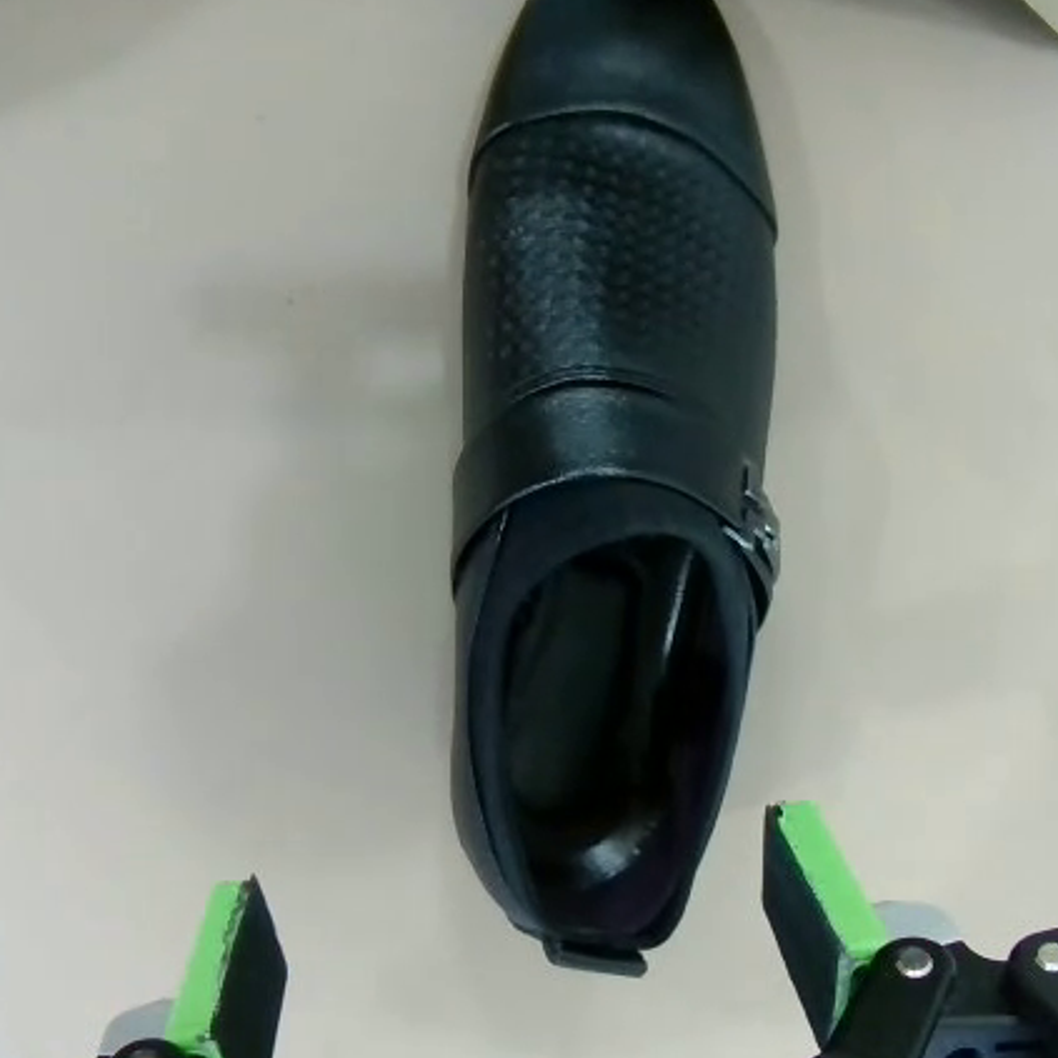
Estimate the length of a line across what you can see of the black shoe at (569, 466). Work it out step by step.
Real span ≈ 7.2 cm
Edge pixels: (458, 466), (761, 466)
Span in the image = 761 - 458 = 303 px
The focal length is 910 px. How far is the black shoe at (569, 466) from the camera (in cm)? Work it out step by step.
Depth = focal length * real span / span in the image = 910 * 7.2 / 303 = 21.6 cm
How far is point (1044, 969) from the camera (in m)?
0.09
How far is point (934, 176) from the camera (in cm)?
24.9
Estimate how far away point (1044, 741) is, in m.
0.31
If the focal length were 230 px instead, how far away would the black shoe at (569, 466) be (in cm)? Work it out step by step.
Depth = focal length * real span / span in the image = 230 * 7.2 / 303 = 5.5 cm
